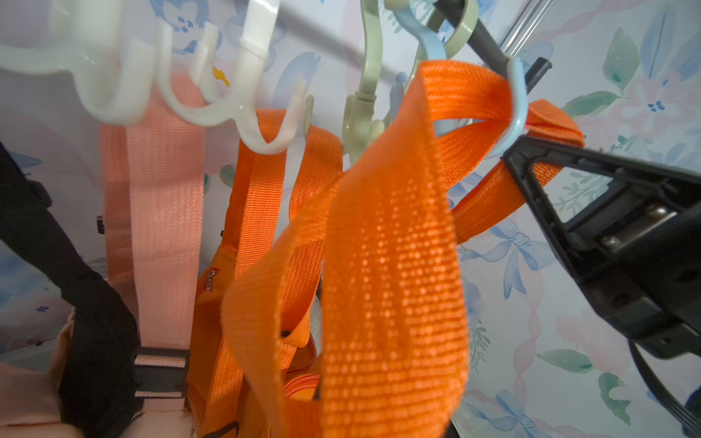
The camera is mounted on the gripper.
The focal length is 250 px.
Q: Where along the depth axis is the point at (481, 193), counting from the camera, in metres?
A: That's 0.15 metres.
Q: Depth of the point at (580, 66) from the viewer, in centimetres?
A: 48 centimetres, roughly.
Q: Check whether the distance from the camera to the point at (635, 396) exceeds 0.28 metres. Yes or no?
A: Yes
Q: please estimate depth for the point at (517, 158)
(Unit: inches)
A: It's 5 inches away.
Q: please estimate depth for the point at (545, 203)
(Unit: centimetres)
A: 14 centimetres.
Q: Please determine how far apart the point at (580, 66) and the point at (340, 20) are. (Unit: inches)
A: It's about 19 inches.
